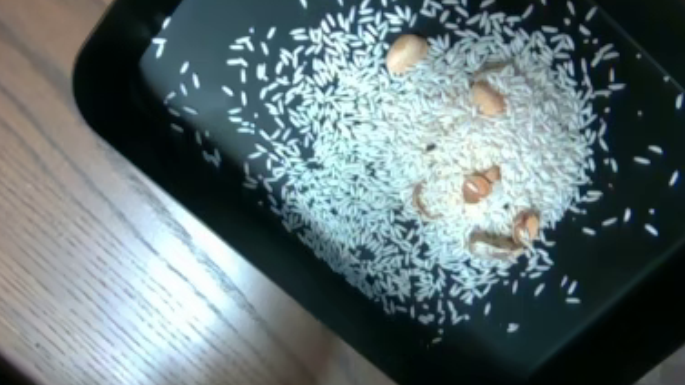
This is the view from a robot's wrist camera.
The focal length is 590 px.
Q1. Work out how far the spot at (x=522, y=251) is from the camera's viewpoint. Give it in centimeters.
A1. 28.6

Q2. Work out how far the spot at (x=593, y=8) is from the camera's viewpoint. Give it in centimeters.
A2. 26.0

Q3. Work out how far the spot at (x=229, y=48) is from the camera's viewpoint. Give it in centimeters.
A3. 26.9

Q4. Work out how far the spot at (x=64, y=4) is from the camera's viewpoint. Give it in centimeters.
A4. 26.9

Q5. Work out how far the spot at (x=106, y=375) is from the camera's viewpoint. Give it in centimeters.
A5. 31.7

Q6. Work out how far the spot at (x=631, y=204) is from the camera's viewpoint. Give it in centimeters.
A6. 28.0

